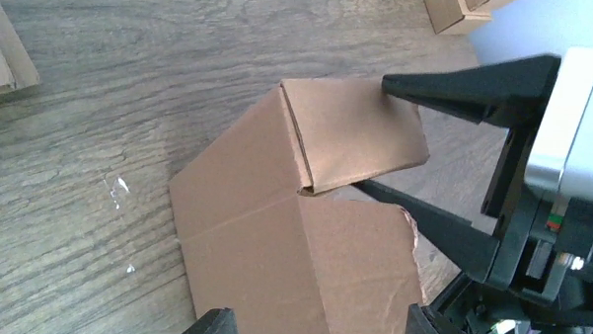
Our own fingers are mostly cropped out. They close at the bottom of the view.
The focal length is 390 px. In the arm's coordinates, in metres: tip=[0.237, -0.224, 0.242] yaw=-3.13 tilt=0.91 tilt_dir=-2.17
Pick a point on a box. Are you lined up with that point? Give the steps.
Box: pixel (314, 271)
Spot straight below the gripper: (131, 307)
Offset right in the picture: about 0.038 m
Offset up in the picture: about 0.019 m
Picture right, in the arm's axes = (cos(yaw), sin(yaw)) = (cos(-3.13), sin(-3.13)) = (-1.000, -0.012)
Picture up, in the arm's axes = (-sin(yaw), cos(yaw)) = (0.012, -1.000)
Move = offset right * picture right + offset up * picture up = 0.038 * (-1.000, -0.012) + 0.019 * (0.012, -1.000) = (-0.038, -0.019) m
Target = tip + move = (0.237, -0.224) + (-0.038, -0.019) = (0.199, -0.243) m
Distance to move = sqrt((-0.038)^2 + (-0.019)^2) = 0.042 m
Lined up (within 0.02 m)? 0.042 >= 0.02, so no
